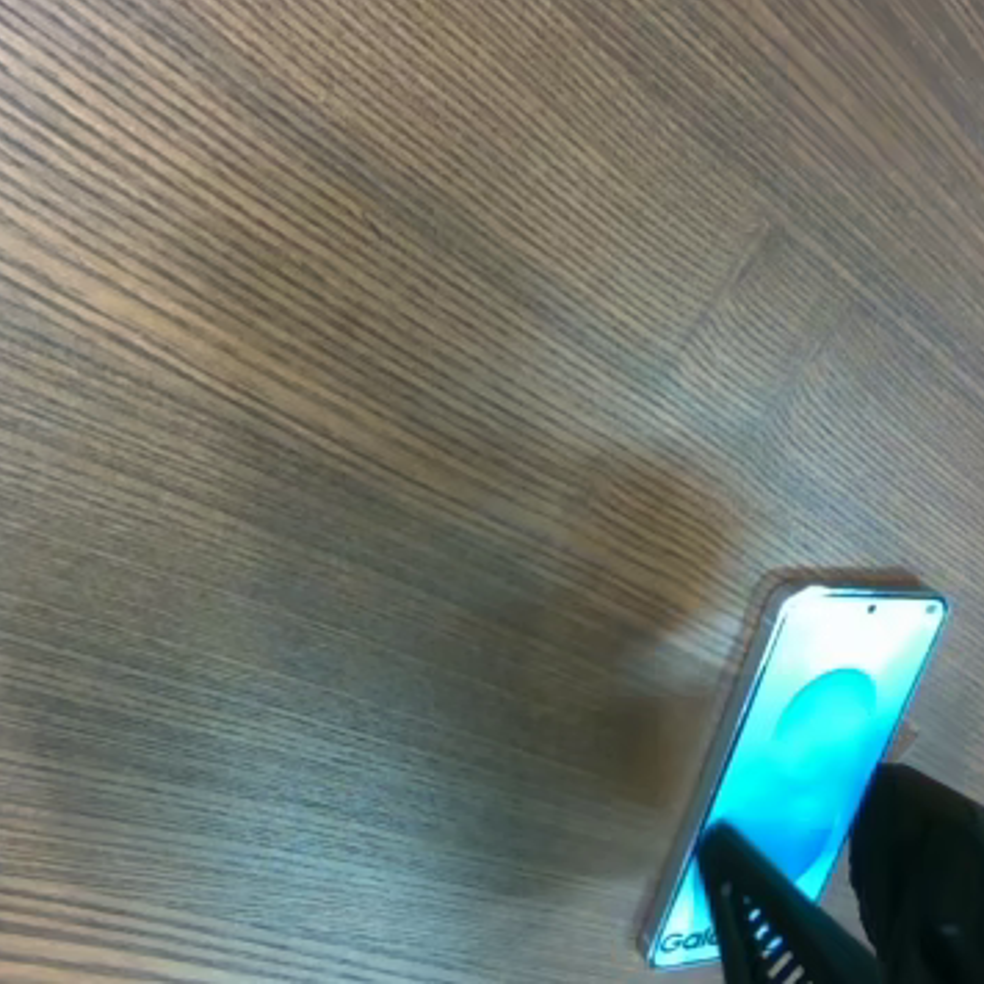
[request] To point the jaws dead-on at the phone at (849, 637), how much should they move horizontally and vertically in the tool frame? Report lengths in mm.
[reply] right 128 millimeters, down 89 millimeters
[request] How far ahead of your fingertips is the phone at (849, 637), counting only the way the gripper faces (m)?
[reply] 0.156 meters
